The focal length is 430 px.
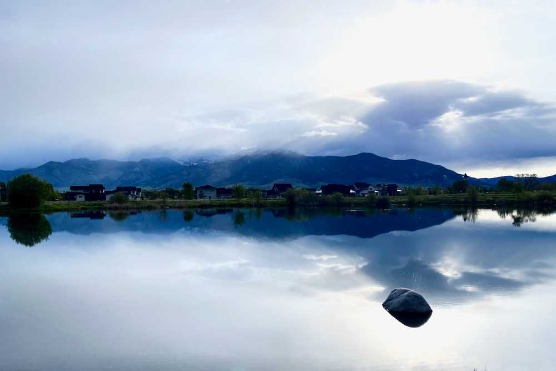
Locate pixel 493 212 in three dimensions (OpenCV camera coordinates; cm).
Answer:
(3618, 458, 7181)

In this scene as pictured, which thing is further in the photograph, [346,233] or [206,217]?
[206,217]

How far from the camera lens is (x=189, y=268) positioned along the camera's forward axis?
25469 millimetres

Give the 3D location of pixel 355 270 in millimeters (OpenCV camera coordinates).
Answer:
(4364, 4790, 24234)

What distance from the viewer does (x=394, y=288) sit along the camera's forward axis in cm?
1931

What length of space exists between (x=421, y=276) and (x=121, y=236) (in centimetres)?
3078

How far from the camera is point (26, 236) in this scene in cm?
4175

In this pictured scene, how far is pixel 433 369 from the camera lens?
1123cm

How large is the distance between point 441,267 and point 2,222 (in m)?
58.3

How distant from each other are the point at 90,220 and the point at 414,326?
189 feet

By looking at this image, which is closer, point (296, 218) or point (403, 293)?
point (403, 293)

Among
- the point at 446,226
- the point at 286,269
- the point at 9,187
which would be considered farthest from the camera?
the point at 9,187

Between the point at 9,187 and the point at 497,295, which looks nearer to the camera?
the point at 497,295

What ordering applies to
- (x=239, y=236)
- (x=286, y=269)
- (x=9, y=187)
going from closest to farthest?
(x=286, y=269) < (x=239, y=236) < (x=9, y=187)

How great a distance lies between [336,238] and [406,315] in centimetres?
2306

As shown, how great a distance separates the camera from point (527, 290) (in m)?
19.2

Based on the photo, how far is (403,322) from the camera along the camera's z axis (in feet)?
48.8

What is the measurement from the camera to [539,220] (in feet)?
185

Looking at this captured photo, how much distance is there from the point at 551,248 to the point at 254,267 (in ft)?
74.7

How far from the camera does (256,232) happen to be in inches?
1747

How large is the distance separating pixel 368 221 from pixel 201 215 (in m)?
29.0

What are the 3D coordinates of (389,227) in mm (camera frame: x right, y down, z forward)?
(12571, 4765, 48219)

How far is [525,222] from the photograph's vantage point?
176 feet
